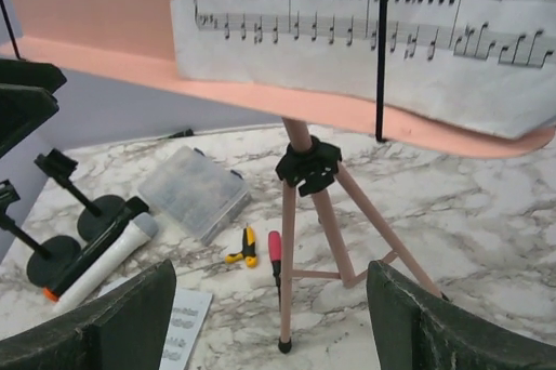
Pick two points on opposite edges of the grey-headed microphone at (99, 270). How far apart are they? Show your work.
Actual size: about 24.0 cm
Edges: (55, 315), (153, 217)
Apparent size = sqrt((153 - 55)^2 + (315 - 217)^2) = 139 px
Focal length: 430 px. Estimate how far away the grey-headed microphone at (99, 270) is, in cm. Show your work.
Distance = focal length * actual size / apparent size = 430 * 24.0 / 139 = 74.2 cm
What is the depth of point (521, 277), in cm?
57.8
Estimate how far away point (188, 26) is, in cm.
23.2
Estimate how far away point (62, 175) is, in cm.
72.4
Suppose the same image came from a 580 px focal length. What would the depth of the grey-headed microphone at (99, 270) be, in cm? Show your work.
Distance = focal length * actual size / apparent size = 580 * 24.0 / 139 = 100.1 cm
